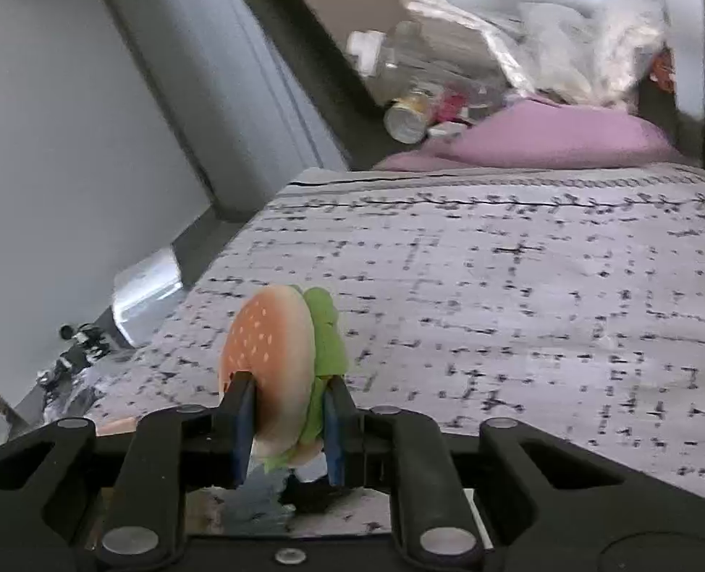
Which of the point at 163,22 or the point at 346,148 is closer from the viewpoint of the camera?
the point at 346,148

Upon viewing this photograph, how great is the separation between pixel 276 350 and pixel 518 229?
38.4 cm

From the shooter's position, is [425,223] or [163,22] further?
[163,22]

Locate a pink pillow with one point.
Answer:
[543, 137]

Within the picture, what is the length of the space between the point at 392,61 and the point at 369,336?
44.0 cm

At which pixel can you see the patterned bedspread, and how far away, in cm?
(565, 300), 40.0 cm

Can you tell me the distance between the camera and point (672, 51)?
47.1 centimetres

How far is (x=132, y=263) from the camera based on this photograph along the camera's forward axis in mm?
1513

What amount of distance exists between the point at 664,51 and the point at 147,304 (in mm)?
1227

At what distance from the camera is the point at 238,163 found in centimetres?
155.3

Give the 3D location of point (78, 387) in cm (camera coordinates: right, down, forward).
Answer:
(-61.7, 24.0, 110.6)

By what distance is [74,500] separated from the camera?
70mm

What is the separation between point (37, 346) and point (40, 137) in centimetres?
57.1

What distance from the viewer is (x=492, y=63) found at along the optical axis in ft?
2.182

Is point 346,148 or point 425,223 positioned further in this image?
point 346,148

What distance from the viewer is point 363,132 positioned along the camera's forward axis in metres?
0.760

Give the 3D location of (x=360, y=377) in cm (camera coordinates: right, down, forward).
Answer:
(0.7, 7.2, 42.6)

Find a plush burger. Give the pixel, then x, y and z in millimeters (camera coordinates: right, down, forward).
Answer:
[279,358], at (-18, 18, 133)

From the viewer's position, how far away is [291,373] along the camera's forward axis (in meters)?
0.131

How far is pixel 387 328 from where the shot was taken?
0.450 meters
